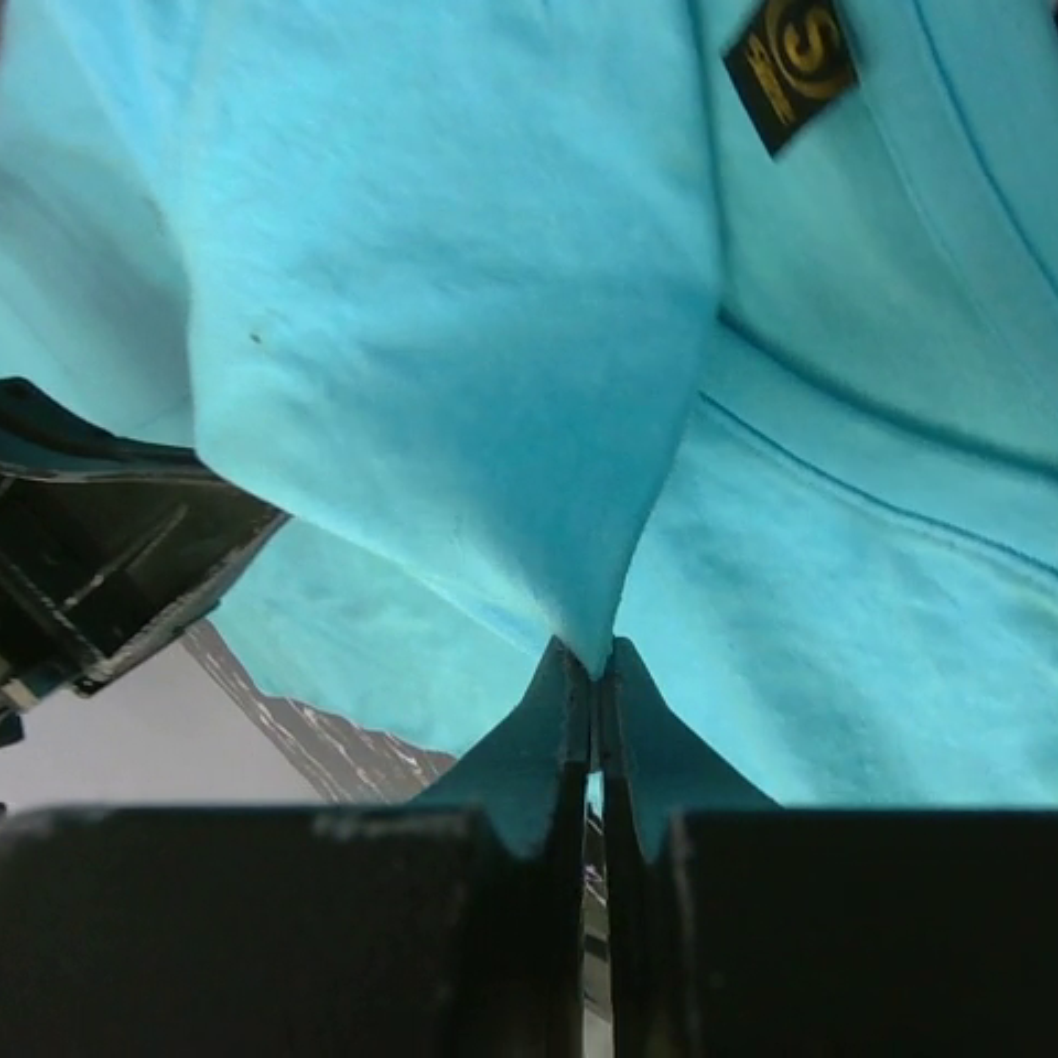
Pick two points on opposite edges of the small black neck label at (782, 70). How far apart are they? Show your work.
Real size: about 1.5 cm
Opposite edges: (740, 92), (844, 40)
Size in the image = sqrt((844 - 740)^2 + (92 - 40)^2) = 116 px
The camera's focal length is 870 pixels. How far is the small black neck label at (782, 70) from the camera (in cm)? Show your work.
Depth = focal length * real size / size in the image = 870 * 1.5 / 116 = 11.2 cm
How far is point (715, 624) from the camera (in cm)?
20.8
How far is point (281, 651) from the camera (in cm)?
54.0
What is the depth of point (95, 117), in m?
0.24
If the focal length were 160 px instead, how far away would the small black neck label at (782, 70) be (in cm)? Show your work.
Depth = focal length * real size / size in the image = 160 * 1.5 / 116 = 2.1 cm
